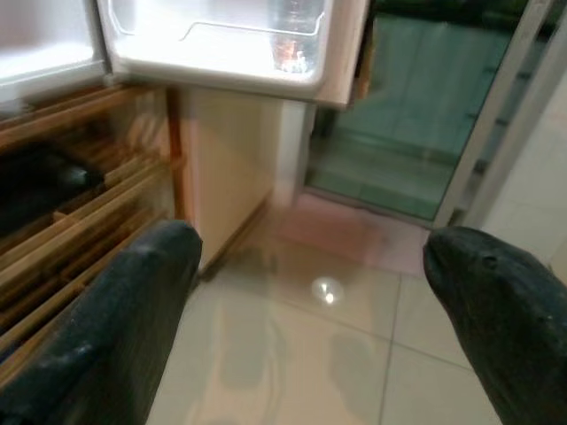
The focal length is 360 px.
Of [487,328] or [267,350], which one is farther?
[267,350]

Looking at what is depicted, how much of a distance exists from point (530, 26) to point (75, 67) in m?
1.133

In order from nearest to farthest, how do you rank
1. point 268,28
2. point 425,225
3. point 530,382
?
point 530,382 → point 268,28 → point 425,225

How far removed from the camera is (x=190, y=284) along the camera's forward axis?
0.096 m

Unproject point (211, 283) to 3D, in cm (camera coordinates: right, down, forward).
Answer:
(-21.6, 22.2, 104.9)

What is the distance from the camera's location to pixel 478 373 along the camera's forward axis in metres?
0.080

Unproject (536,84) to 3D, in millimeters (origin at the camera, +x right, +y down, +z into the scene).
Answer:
(706, -347, 1007)

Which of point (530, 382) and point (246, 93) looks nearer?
point (530, 382)

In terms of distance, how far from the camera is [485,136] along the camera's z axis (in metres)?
1.191

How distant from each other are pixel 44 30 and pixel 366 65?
0.551 metres

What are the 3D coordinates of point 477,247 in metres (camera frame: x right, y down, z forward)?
(0.042, 0.009, 0.079)

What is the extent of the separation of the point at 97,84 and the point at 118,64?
54 millimetres

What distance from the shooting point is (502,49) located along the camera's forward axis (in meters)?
1.140

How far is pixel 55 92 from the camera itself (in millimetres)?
517

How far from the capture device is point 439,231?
3.65 inches

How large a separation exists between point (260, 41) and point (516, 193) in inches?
37.70

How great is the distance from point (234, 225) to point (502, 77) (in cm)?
92.9

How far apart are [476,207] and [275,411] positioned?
3.189ft

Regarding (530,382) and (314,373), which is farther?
(314,373)

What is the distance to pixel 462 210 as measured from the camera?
138.2cm

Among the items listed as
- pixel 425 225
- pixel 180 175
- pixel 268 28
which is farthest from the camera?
pixel 425 225

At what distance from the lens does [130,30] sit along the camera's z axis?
560 millimetres

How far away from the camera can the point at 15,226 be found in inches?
21.07
